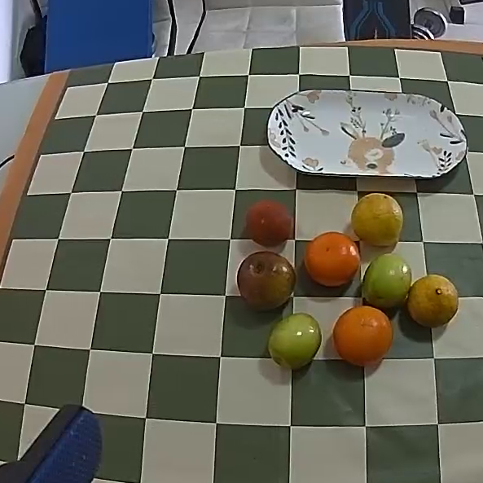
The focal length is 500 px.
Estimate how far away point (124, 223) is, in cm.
62.4
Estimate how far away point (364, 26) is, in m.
1.689
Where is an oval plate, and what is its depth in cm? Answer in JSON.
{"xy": [301, 117], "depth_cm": 69.1}
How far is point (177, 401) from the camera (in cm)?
51.9
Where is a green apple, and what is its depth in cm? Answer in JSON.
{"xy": [386, 282], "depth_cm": 53.4}
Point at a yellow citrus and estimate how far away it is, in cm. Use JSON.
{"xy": [378, 217], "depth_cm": 56.7}
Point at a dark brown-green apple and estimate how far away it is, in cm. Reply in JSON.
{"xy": [265, 282], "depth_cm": 53.3}
